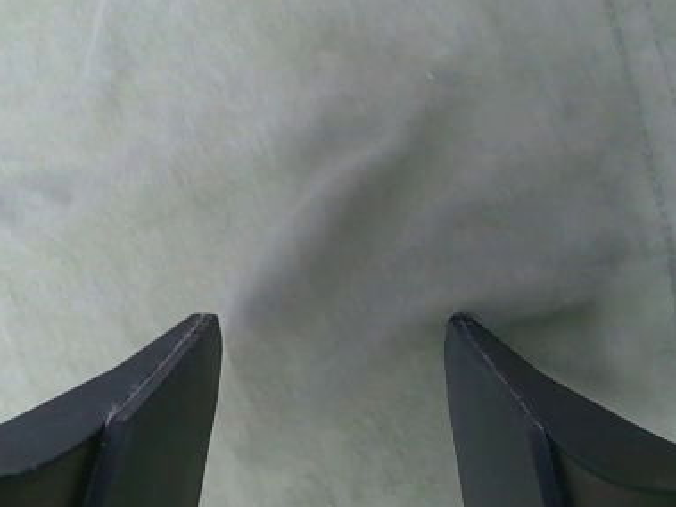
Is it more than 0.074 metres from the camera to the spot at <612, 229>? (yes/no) yes
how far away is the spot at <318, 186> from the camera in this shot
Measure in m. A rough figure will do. 0.16
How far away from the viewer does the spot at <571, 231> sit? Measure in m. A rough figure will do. 0.14
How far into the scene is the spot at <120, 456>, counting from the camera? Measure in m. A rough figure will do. 0.09
